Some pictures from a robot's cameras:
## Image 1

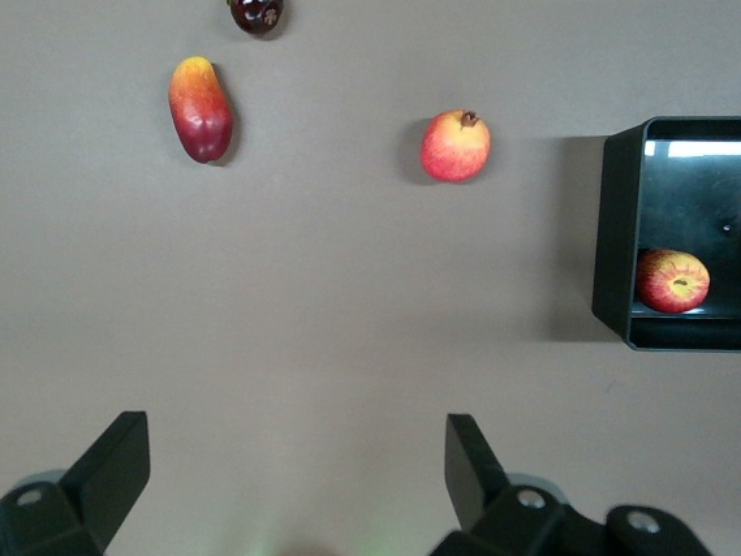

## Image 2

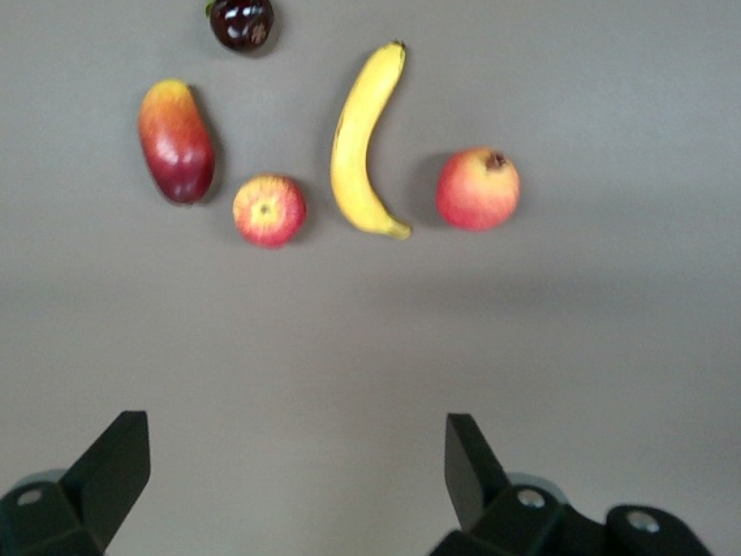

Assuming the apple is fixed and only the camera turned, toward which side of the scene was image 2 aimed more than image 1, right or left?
Right
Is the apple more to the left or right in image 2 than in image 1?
Left
